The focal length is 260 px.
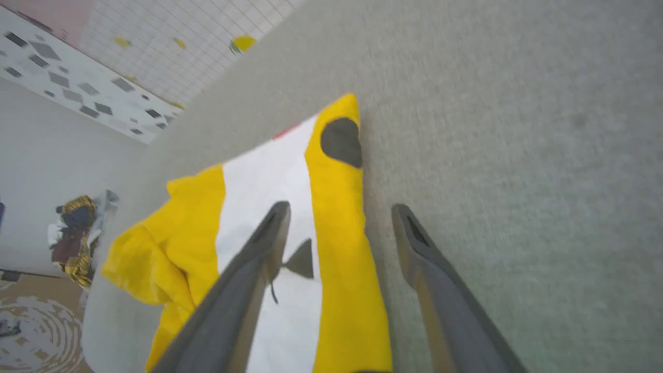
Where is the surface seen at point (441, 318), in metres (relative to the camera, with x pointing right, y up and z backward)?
(0.027, -0.033, -0.063)

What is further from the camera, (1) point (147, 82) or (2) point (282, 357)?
(1) point (147, 82)

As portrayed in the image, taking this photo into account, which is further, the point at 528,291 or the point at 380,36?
the point at 380,36

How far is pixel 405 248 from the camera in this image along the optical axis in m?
0.09

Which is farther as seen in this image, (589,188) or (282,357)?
(282,357)

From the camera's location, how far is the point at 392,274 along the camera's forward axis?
0.12m

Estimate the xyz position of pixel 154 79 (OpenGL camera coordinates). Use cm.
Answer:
(-77.4, 46.5, -109.3)

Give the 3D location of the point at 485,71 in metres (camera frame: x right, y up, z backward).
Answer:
(0.072, 0.054, -0.120)

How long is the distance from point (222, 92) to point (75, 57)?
1.16 meters

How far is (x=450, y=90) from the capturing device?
0.418ft

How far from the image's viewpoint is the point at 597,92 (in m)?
0.09

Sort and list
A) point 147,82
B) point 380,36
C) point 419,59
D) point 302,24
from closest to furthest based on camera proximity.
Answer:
1. point 419,59
2. point 380,36
3. point 302,24
4. point 147,82

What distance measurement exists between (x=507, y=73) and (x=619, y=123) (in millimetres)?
45

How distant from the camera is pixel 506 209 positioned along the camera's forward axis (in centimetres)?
9.7

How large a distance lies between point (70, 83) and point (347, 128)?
1.63m

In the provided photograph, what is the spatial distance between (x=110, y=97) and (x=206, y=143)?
1.35m

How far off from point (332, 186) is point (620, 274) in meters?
0.11

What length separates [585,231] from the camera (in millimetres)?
81

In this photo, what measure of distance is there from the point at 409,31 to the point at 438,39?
2.5cm

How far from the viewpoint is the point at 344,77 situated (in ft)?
0.60

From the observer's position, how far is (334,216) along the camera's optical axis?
0.411 feet

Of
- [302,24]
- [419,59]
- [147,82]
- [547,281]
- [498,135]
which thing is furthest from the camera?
[147,82]

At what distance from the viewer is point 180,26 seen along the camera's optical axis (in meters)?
0.86
